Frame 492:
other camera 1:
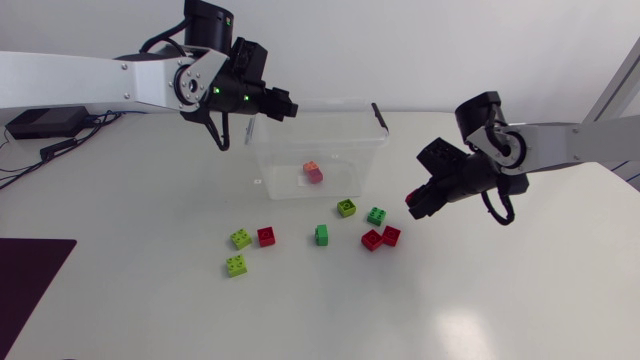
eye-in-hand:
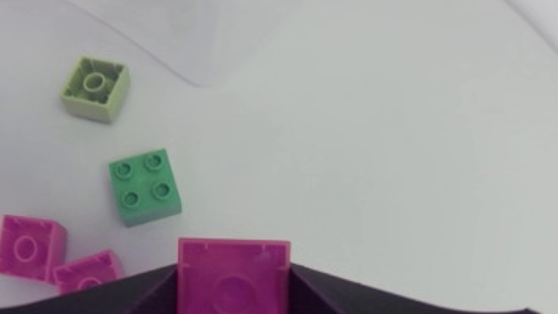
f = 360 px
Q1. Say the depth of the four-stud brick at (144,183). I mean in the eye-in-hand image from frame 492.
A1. 16.9 centimetres

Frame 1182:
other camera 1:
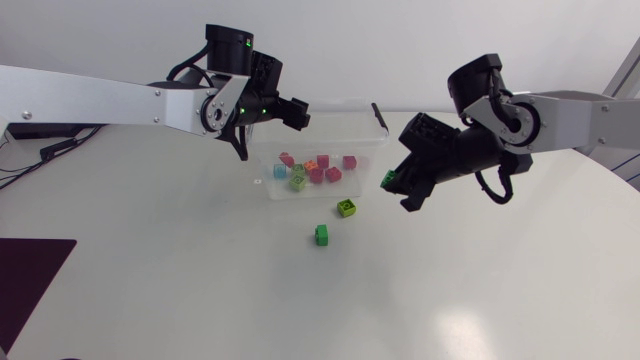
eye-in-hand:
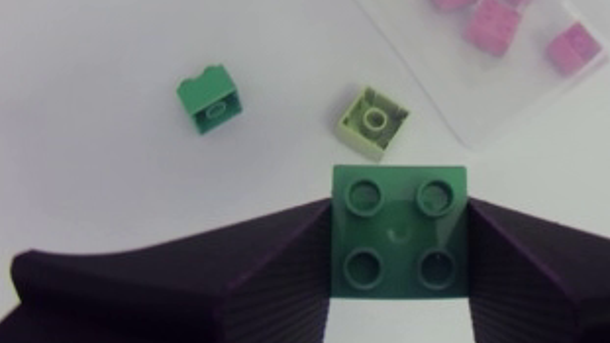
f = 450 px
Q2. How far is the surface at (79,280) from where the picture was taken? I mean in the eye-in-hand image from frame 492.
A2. 14.1 centimetres

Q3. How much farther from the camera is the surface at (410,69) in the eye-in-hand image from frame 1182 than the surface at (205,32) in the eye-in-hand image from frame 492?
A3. 4.3 centimetres

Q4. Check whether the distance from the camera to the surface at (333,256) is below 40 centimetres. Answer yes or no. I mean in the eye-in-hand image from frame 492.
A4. yes

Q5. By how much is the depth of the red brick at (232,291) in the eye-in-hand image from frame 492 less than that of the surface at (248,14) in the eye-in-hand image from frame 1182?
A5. 20.6 centimetres

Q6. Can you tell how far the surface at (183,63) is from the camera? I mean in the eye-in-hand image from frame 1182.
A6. 28.5 centimetres

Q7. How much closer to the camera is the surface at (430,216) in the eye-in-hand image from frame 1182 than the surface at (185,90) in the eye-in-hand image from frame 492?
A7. 12.3 centimetres

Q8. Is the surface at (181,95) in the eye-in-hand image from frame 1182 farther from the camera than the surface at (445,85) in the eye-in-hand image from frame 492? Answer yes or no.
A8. no

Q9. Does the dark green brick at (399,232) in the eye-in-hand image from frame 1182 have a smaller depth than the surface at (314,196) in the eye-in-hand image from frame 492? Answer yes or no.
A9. yes

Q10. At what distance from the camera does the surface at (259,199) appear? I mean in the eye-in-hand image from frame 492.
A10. 20.0 centimetres

